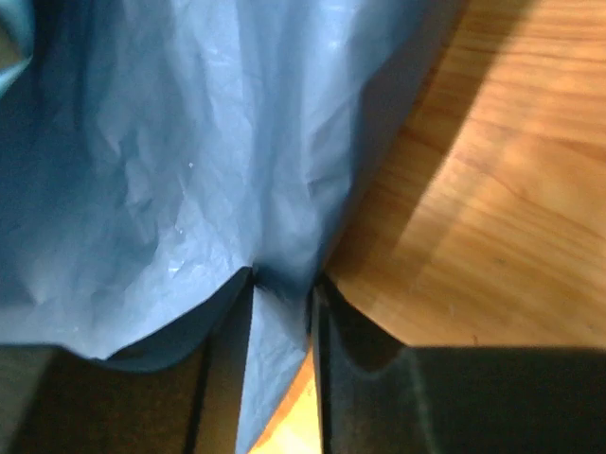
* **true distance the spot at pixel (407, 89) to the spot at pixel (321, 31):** 1.2 inches
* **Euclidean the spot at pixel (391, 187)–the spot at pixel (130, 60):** 4.6 inches
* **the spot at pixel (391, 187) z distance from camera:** 5.1 inches
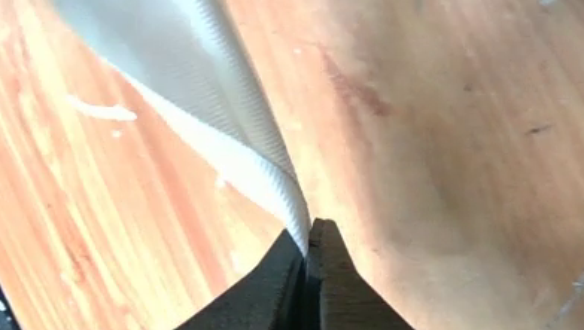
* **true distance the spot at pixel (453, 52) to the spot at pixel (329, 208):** 2.2 inches
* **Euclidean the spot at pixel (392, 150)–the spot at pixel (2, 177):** 6.9 inches
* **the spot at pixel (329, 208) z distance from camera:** 7.0 inches
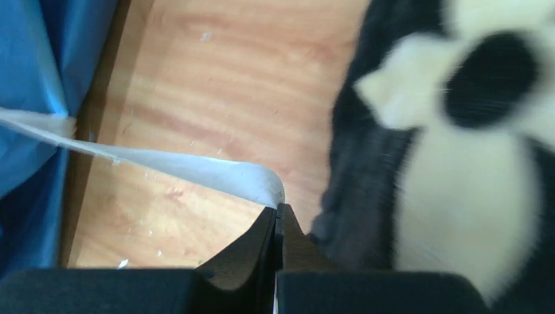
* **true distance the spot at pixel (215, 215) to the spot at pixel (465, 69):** 9.6 inches
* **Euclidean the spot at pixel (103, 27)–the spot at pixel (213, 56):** 4.5 inches
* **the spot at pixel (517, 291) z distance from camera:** 3.3 inches
